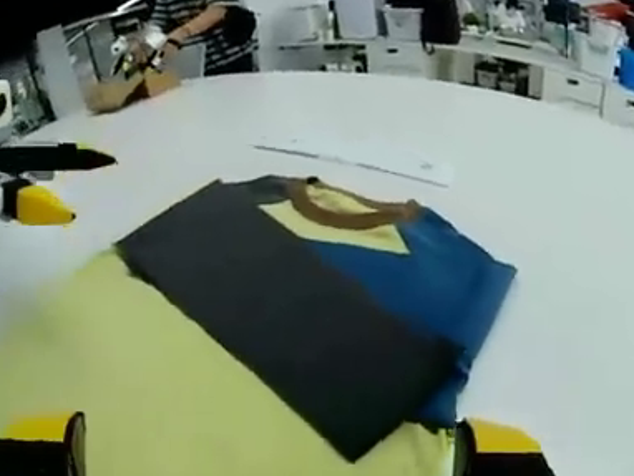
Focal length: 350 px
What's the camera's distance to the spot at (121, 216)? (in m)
0.382 metres

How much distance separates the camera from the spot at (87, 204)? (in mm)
427 millimetres

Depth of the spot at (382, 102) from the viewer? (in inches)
26.4 inches

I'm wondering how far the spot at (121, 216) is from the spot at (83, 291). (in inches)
5.7 inches

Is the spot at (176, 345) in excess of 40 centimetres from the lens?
no

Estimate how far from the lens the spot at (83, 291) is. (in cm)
26.1 centimetres

